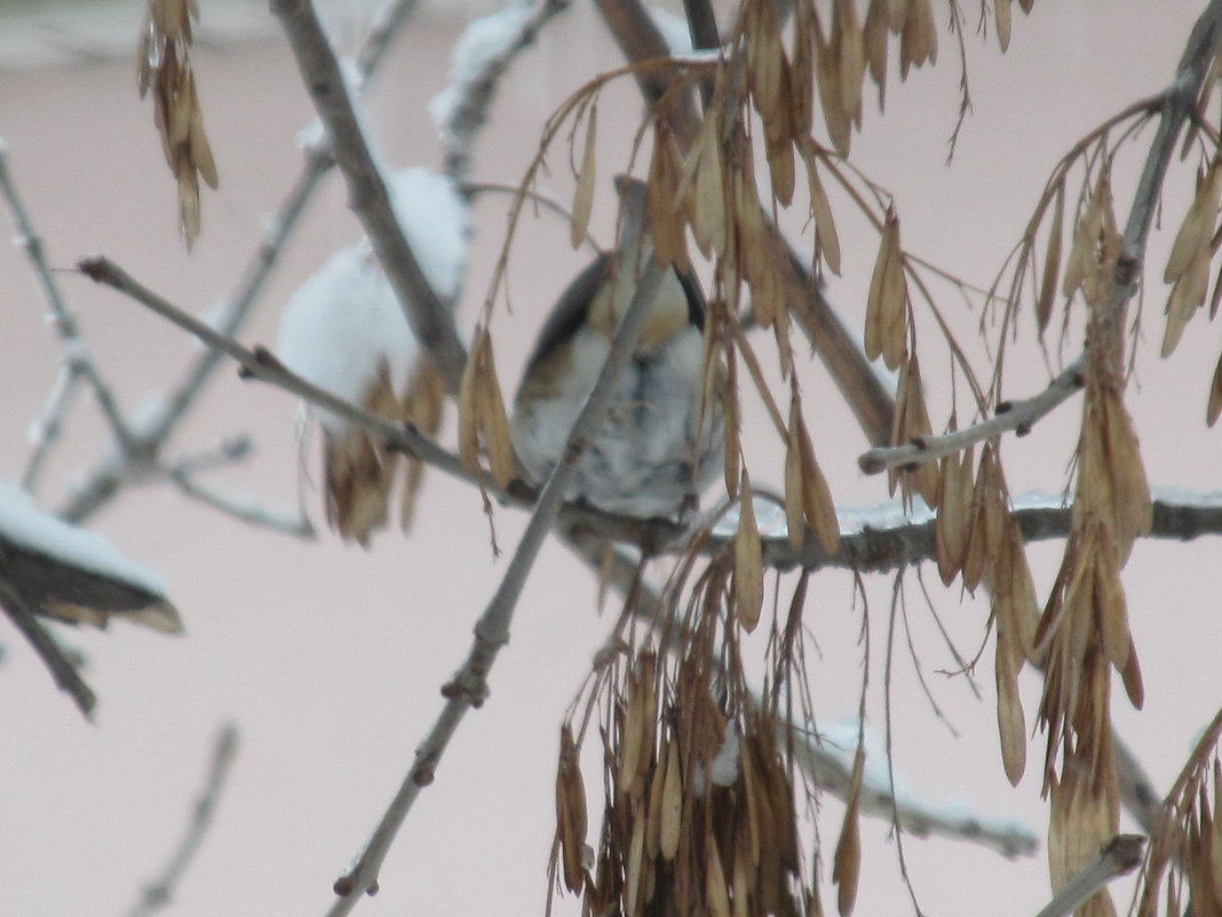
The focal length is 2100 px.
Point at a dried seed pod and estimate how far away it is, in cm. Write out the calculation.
Position in the image: (1009, 705)
Opposite edges: (994, 603), (1017, 784)
Apparent size = sqrt((1017 - 994)**2 + (784 - 603)**2) = 182 px
Actual size ~ 4.0 cm
Distance from the camera = focal length * actual size / apparent size = 2100 * 4.0 / 182 = 46.2 cm
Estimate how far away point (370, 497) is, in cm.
63.5
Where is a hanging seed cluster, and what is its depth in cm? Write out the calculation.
Position in the image: (374, 459)
Opposite edges: (340, 535), (423, 361)
Apparent size = sqrt((423 - 340)**2 + (535 - 361)**2) = 193 px
Actual size ~ 5.8 cm
Distance from the camera = focal length * actual size / apparent size = 2100 * 5.8 / 193 = 63.1 cm
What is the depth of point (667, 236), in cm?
46.1
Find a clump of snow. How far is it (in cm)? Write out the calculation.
Position in the image: (366, 300)
Opposite edges: (312, 380), (452, 182)
Apparent size = sqrt((452 - 312)**2 + (380 - 182)**2) = 242 px
Actual size ~ 7.8 cm
Distance from the camera = focal length * actual size / apparent size = 2100 * 7.8 / 242 = 67.7 cm
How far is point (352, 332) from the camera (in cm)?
66.2
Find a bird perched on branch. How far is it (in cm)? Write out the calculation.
Position in the image: (647, 388)
Opposite edges: (617, 180), (629, 515)
Apparent size = sqrt((629 - 617)**2 + (515 - 180)**2) = 335 px
Actual size ~ 10.0 cm
Distance from the camera = focal length * actual size / apparent size = 2100 * 10.0 / 335 = 62.7 cm
